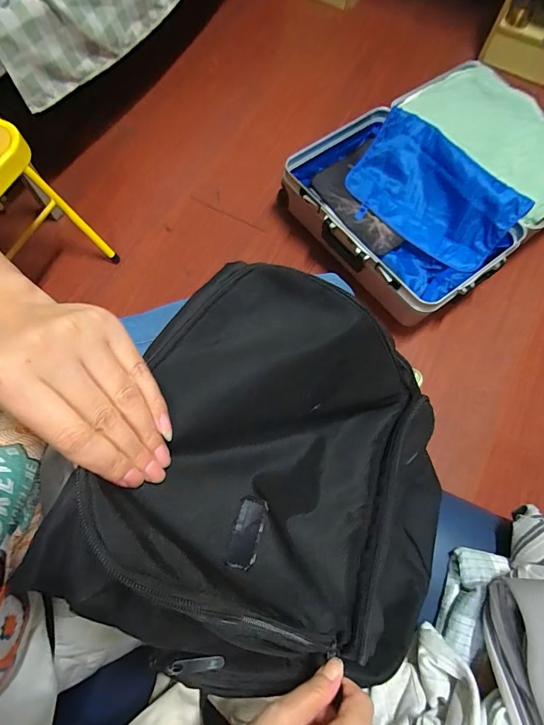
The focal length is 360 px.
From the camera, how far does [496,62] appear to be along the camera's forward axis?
4.957ft

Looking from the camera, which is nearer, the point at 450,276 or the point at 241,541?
the point at 241,541

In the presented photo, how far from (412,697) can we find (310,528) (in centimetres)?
27.0

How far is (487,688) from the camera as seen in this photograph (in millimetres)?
376

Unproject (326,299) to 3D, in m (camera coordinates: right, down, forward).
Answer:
(0.044, -0.047, 0.294)

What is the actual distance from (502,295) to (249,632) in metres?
1.267

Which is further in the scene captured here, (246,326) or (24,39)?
(24,39)

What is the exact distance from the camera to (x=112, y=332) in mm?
211

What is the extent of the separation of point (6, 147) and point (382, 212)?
1.009 m

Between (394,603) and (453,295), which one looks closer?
(394,603)

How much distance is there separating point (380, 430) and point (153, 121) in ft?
4.929

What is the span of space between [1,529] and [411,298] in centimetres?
98.7

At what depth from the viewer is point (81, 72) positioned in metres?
1.181

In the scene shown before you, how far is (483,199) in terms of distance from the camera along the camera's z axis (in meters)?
1.093

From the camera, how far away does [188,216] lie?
132.0 centimetres

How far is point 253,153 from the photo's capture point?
1442 mm

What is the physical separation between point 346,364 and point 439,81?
53.34 inches

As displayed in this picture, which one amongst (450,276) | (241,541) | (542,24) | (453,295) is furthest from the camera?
(542,24)

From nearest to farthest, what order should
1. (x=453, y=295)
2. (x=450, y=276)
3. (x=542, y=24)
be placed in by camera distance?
(x=453, y=295) → (x=450, y=276) → (x=542, y=24)

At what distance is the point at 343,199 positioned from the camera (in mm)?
1250

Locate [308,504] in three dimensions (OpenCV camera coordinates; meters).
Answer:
(0.033, 0.128, 0.304)

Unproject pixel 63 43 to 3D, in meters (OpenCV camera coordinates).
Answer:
(-0.581, -0.875, 1.120)

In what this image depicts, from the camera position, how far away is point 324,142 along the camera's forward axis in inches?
45.52
